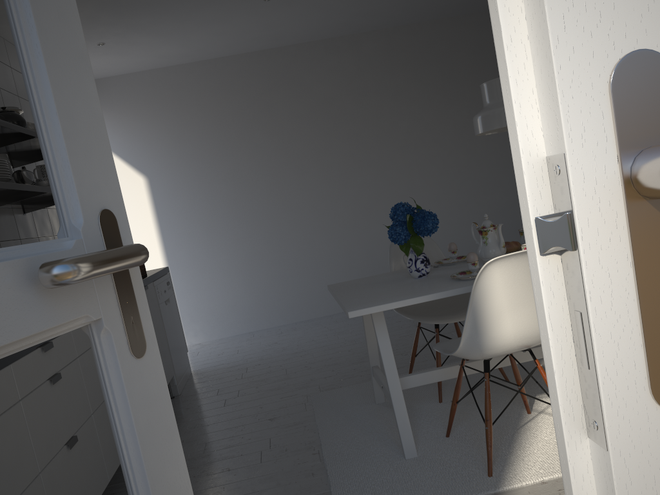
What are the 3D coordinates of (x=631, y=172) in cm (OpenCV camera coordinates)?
(18, -6, 33)

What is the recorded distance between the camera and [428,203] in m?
5.59

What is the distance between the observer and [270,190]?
542cm

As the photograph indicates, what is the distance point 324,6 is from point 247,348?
9.30ft

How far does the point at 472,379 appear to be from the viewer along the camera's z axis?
3.07m

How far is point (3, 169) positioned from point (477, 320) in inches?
84.4

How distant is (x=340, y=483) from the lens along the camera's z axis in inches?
87.7

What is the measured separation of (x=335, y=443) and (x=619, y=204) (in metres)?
2.42

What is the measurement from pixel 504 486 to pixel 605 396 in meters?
1.82

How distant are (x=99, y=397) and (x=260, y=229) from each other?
3.21 m

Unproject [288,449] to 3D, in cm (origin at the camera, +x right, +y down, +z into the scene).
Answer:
(-19, 84, 265)

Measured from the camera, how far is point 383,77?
543 centimetres

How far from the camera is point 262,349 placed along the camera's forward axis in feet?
15.6

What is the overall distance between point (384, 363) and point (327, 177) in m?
3.34

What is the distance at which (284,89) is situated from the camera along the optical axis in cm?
534

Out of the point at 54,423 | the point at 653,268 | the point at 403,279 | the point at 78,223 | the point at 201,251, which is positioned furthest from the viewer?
the point at 201,251

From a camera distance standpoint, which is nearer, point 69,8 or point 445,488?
point 69,8

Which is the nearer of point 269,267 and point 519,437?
point 519,437

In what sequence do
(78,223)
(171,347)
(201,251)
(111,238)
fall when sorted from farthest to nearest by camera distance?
1. (201,251)
2. (171,347)
3. (111,238)
4. (78,223)

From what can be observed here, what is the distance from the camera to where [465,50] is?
548 centimetres

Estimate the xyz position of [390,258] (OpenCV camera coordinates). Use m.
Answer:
(0.33, -0.06, 3.17)

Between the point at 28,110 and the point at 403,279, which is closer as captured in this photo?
the point at 403,279

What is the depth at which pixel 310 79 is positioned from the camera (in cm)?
536
